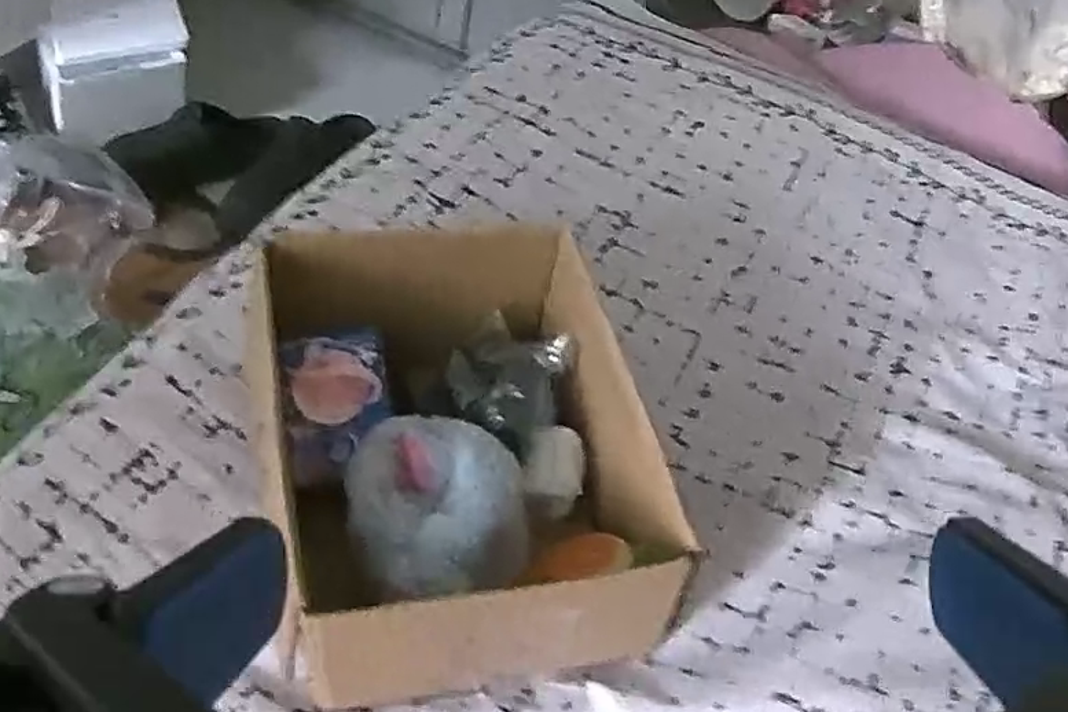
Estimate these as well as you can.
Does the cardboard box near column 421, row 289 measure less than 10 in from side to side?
Yes.
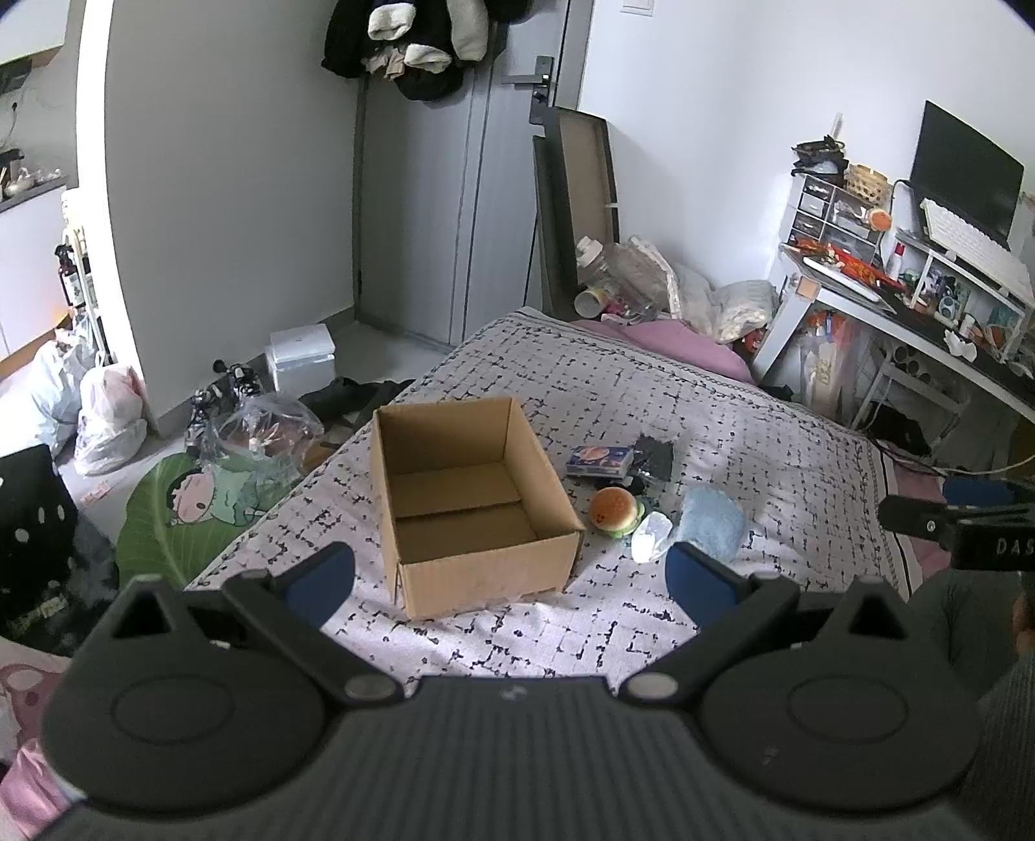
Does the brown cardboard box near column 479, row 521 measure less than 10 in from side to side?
Yes.
